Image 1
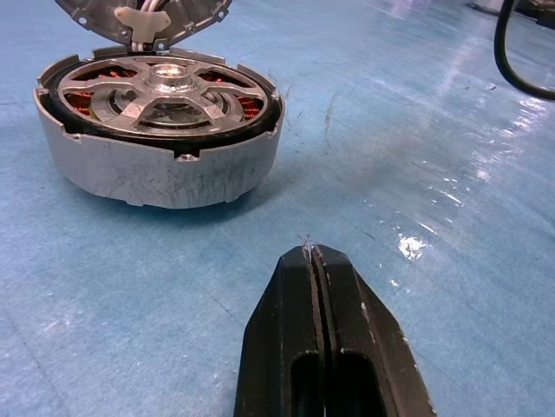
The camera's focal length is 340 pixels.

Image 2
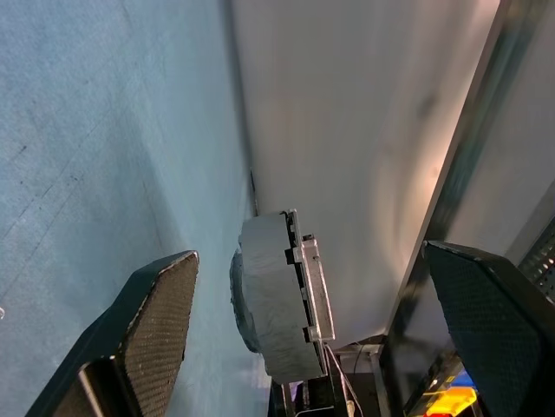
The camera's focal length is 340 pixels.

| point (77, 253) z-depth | 0.153 meters |
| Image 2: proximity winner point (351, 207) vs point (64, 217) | point (64, 217) |
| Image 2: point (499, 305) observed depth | 0.071 meters |
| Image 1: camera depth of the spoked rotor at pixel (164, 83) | 0.132 meters |
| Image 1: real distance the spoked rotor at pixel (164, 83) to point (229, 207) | 0.056 meters |
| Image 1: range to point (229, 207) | 0.151 meters |
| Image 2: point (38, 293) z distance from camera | 0.129 meters |
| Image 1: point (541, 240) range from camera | 0.176 meters |
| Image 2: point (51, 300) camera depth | 0.135 meters |
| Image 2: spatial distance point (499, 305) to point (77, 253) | 0.160 meters |
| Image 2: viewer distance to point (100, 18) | 0.177 meters |
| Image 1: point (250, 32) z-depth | 0.344 meters |
